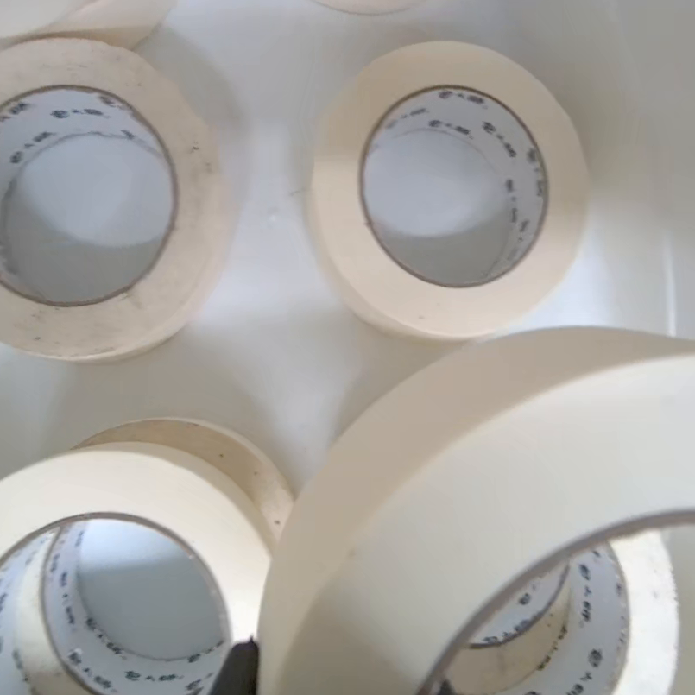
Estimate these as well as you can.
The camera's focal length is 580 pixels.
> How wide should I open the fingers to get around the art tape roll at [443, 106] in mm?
115
